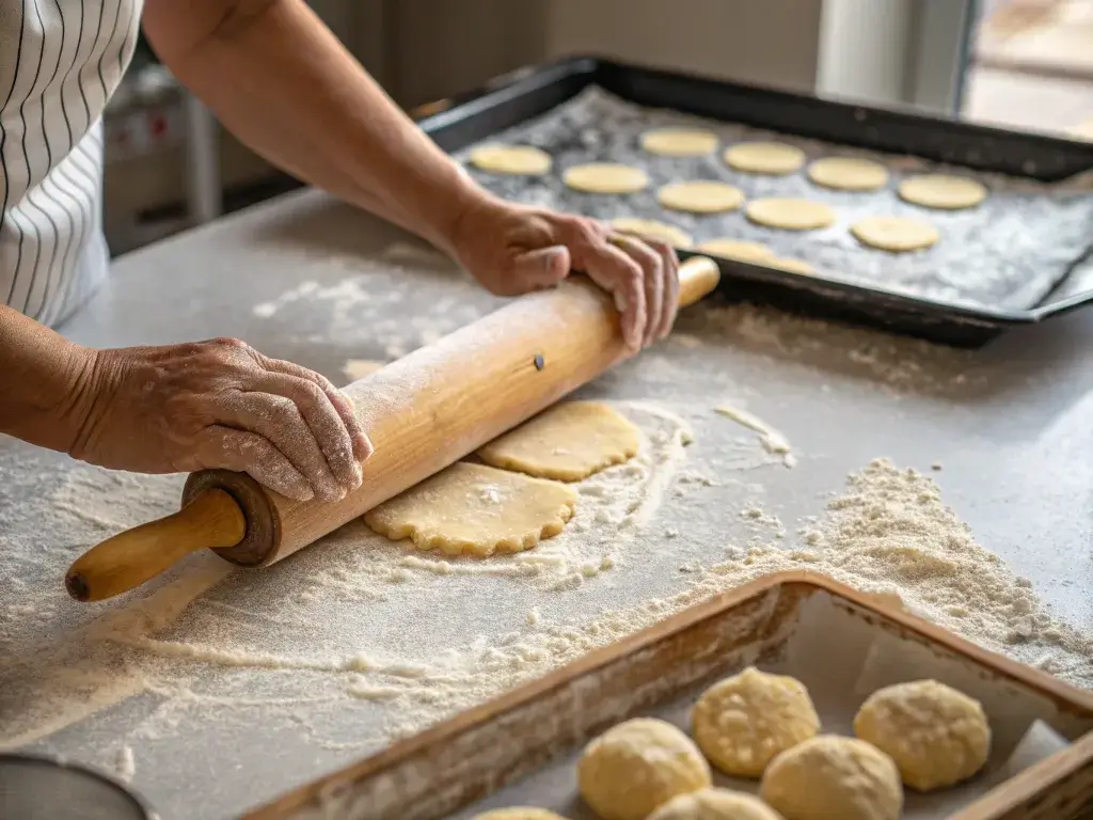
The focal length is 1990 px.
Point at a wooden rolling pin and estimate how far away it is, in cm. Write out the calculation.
Position in the image: (397, 426)
Endpoints: (74, 597), (712, 261)
Size in the image = √((712 - 74)² + (597 - 261)²) = 721 px
True size ≈ 36.0 cm
Distance = focal length · true size / size in the image = 1990 · 36.0 / 721 = 99.4 cm
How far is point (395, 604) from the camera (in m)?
0.92
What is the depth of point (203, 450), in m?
0.90
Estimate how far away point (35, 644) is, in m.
0.89
